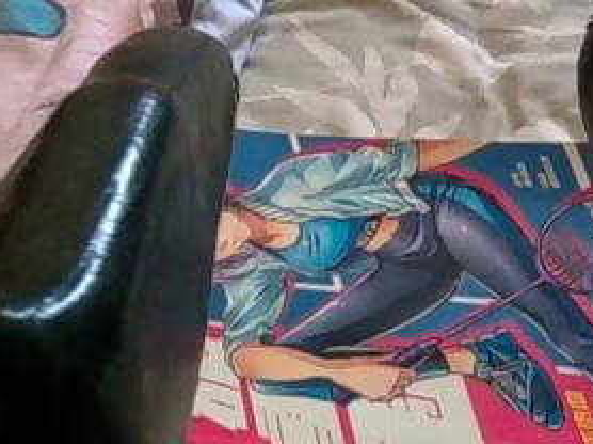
Q1. the depth at pixel (197, 334)?
A1. That's 83mm.

Q2. Camera-to-pixel (470, 417) range?
A2. The camera is 286mm from pixel (470, 417).

Q3. Am I right that pixel (444, 235) is closer to the camera than pixel (525, 28), or not? Return a boolean.
A3. true

Q4. Which of these two is further from the camera: pixel (523, 398), pixel (521, 18)?
A4. Pixel (521, 18) is further away.

Q5. Depth reading at pixel (193, 1)?
A5. 401mm.

